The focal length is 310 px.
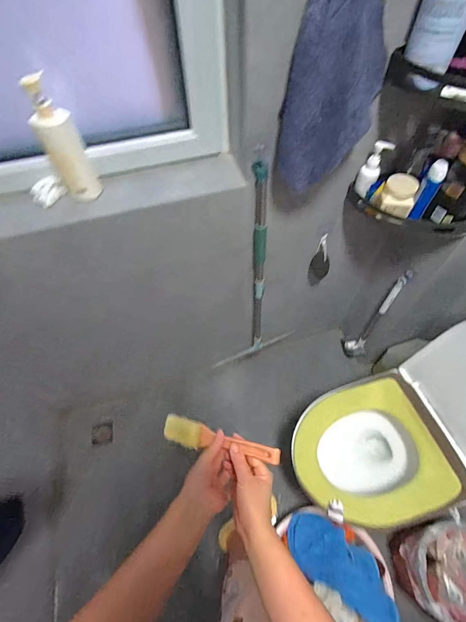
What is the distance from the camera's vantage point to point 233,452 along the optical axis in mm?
463

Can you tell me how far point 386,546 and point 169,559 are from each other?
3.349ft

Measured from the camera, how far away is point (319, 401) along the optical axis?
3.105 feet

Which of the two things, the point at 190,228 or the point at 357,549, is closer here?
the point at 190,228

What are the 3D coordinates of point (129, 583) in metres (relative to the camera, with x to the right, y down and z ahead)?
(-0.115, 0.301, 0.342)

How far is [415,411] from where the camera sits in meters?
0.907

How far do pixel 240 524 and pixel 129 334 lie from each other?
2.521 feet

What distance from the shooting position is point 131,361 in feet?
3.663

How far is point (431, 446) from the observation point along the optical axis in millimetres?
856

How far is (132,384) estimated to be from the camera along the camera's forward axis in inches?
45.48

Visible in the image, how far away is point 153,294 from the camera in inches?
37.51

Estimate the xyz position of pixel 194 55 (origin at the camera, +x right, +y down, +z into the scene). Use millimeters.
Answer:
(-71, -472, 571)

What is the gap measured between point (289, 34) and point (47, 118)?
43.1cm

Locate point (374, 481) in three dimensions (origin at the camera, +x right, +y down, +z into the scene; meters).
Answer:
(0.472, 0.567, 1.032)

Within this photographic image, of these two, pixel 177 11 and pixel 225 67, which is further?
pixel 225 67

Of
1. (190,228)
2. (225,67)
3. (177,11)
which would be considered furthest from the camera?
(190,228)

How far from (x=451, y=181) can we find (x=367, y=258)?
19.47 inches

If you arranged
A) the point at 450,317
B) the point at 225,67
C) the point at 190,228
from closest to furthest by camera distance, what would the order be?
the point at 225,67 → the point at 190,228 → the point at 450,317

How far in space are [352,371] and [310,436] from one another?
549mm

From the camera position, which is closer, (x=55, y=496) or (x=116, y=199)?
(x=116, y=199)

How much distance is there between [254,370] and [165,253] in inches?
30.16

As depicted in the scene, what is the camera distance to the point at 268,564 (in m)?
0.377

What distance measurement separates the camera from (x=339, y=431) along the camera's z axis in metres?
1.132
